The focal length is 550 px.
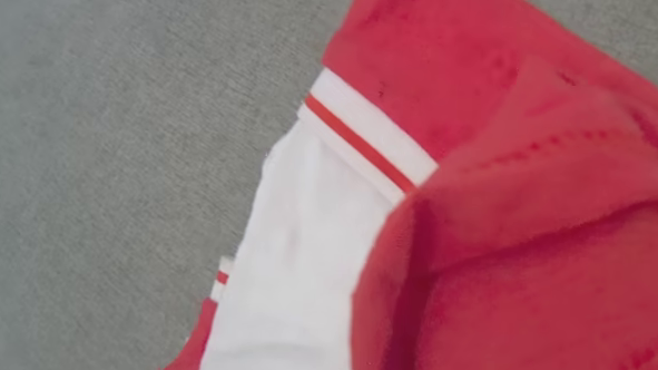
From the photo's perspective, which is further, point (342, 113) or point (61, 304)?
point (61, 304)

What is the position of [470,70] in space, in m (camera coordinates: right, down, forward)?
(0.040, -0.033, 0.160)

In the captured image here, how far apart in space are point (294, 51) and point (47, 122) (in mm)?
147

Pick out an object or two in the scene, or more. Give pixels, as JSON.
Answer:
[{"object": "white sleeve", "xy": [301, 302]}]

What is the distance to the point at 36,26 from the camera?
338 mm

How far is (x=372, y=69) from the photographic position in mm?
172

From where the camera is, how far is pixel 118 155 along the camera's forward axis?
0.874 ft

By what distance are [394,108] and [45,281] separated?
198mm

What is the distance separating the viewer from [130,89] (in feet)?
0.899

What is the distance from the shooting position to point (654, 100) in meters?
0.142

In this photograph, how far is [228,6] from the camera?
255 mm

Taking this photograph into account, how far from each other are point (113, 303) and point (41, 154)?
9.6 cm

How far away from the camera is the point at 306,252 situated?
0.562 ft

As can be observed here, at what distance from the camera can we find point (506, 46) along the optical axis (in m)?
0.160

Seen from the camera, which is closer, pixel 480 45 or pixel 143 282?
pixel 480 45

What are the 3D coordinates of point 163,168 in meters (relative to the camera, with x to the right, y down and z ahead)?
(-0.066, -0.005, 0.248)

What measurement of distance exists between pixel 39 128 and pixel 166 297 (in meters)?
0.130
